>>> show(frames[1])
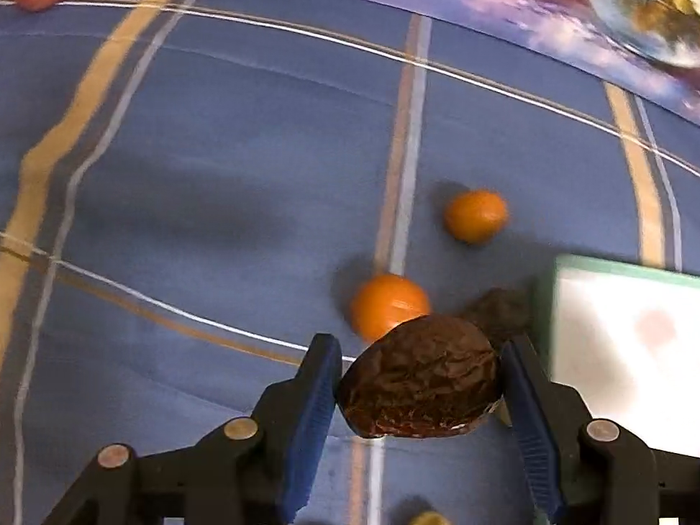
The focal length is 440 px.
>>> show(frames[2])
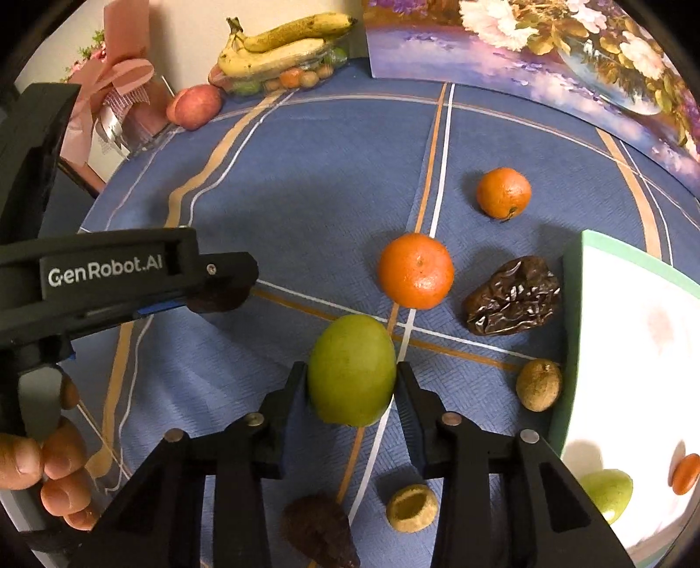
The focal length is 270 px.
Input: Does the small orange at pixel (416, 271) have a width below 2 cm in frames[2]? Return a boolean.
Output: false
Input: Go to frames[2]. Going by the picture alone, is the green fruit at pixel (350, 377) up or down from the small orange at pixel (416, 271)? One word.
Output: down
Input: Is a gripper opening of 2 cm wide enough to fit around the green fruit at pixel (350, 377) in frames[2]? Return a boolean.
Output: false
